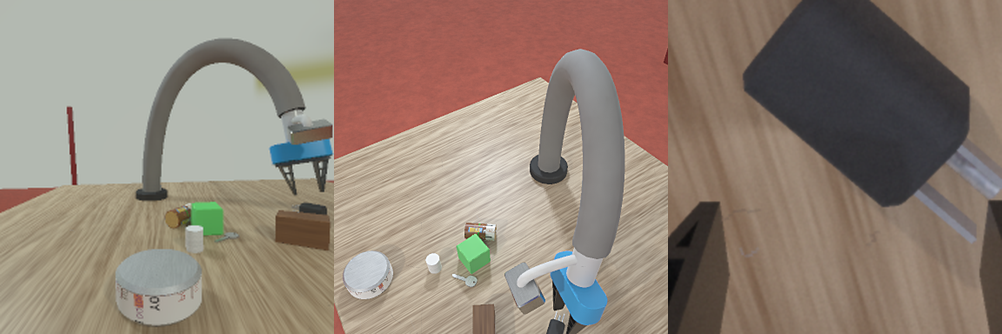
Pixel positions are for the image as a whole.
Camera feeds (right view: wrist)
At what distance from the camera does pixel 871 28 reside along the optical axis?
129mm

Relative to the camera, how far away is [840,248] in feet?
0.577

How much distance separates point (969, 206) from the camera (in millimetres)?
165

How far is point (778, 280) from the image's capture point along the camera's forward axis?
0.183 metres
